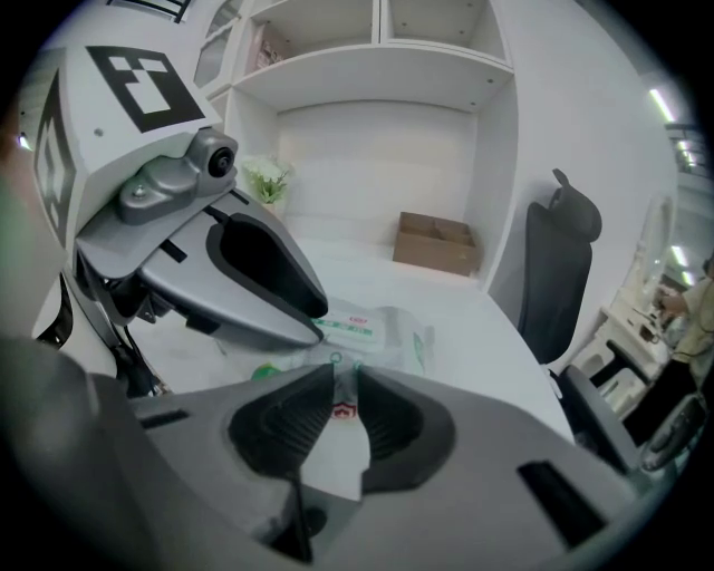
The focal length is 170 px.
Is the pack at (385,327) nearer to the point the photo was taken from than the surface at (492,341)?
yes
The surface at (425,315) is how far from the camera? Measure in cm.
24.7 centimetres
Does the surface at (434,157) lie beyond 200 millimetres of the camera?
yes
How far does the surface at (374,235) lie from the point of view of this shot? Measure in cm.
56.6 centimetres
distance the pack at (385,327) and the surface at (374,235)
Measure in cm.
47.5 centimetres
